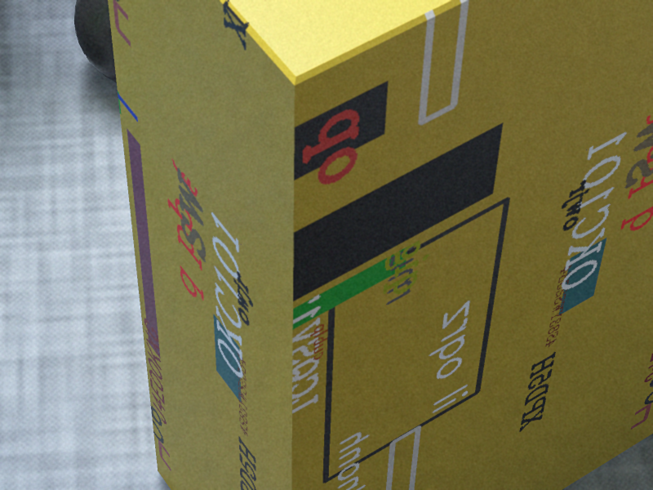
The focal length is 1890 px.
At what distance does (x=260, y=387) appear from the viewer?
36.8cm

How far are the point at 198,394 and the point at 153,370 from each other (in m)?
0.027

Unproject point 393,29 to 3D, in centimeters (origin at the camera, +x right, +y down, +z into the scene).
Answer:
(1.0, -3.3, 29.0)

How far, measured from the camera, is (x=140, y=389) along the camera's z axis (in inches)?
19.35

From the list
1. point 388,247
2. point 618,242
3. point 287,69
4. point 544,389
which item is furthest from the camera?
point 544,389

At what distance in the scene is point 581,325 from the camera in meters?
0.410

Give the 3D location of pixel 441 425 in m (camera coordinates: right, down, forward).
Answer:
(0.025, 0.038, 0.404)

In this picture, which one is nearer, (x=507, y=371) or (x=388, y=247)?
(x=388, y=247)

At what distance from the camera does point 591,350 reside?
423mm

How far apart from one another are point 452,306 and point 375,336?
0.019m

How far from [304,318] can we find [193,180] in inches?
1.33

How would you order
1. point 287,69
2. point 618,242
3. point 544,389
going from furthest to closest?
point 544,389
point 618,242
point 287,69

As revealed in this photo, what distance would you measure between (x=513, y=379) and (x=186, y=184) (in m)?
0.097

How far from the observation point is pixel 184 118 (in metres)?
0.334

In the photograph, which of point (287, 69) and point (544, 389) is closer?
point (287, 69)

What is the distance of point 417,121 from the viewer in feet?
1.022

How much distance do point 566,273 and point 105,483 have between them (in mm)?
147

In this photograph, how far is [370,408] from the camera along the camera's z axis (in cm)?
37.7

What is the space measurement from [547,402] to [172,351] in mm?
86

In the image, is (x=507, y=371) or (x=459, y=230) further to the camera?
(x=507, y=371)

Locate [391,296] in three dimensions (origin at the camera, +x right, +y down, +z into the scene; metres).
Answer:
(0.012, 0.010, 0.349)

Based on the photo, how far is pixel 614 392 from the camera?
0.449 metres

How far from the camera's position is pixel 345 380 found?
0.362 m
